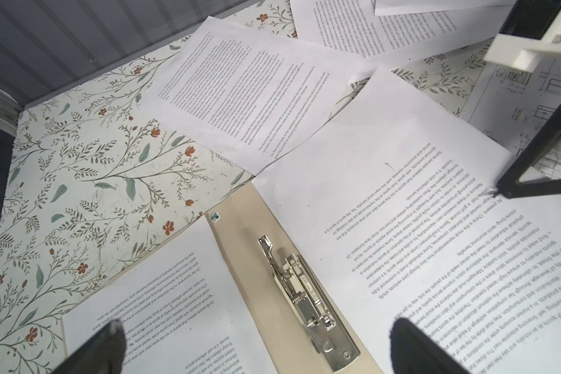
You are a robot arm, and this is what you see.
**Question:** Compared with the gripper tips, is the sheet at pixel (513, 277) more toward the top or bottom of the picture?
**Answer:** top

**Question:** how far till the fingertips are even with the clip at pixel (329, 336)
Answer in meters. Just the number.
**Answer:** 0.104

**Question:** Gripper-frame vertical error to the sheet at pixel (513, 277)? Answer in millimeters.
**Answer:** down: 91

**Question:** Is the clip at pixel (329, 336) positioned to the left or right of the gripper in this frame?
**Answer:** right

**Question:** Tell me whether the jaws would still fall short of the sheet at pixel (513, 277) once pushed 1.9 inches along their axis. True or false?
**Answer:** true

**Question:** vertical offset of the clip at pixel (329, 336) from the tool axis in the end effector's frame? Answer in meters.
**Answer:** down: 0.149

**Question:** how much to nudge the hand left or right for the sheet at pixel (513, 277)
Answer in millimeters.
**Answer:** right: 230

